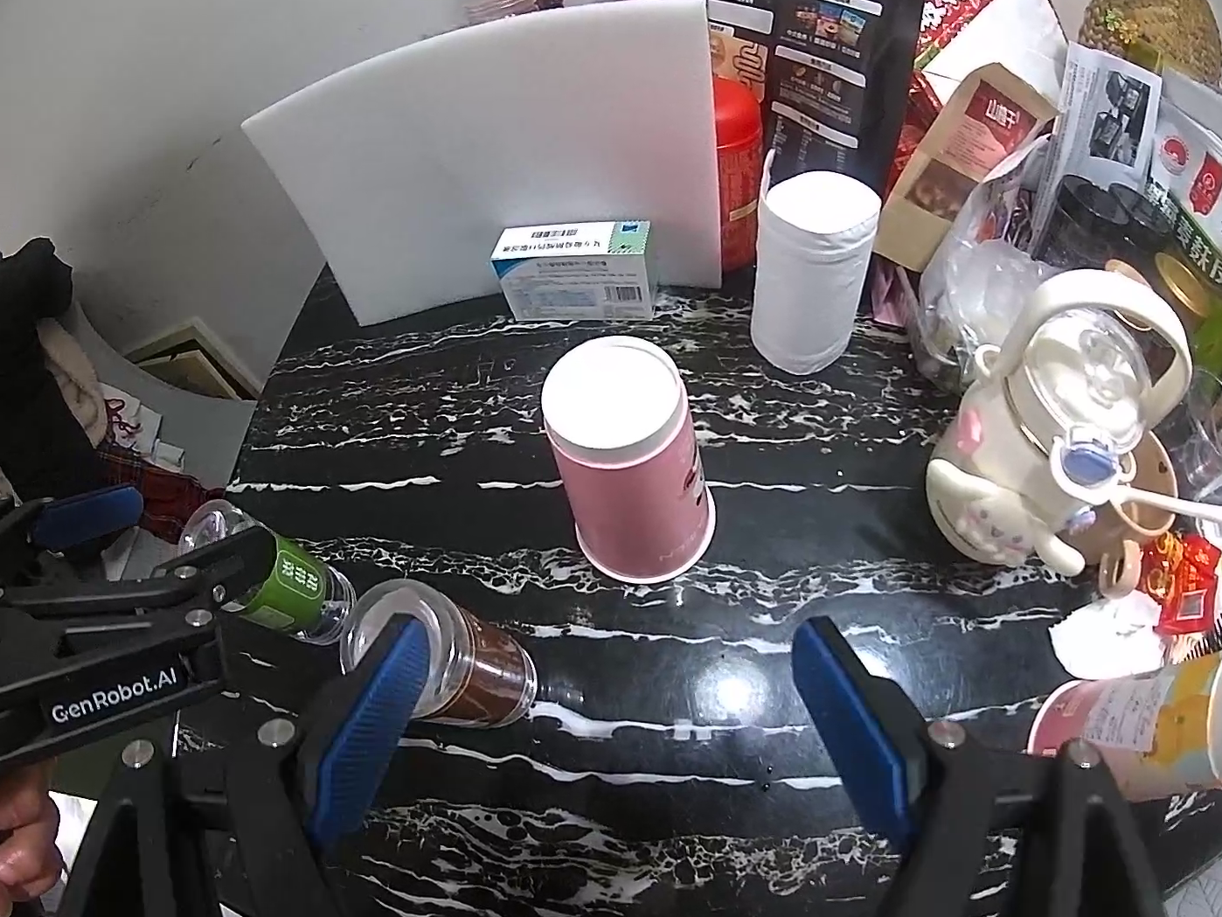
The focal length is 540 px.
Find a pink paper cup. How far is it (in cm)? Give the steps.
Position in the image: (614, 406)
Opposite edges: (561, 477), (696, 443)
Size in pixels = √((696 - 561)² + (477 - 443)²) = 139 px
Physical size ≈ 6.2 cm
Depth = focal length · physical size / size in pixels = 540 · 6.2 / 139 = 24.1 cm
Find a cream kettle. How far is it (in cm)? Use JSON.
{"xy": [1038, 446], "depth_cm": 18.5}
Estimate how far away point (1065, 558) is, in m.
0.188
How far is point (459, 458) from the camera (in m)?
0.386
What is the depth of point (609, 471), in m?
0.221
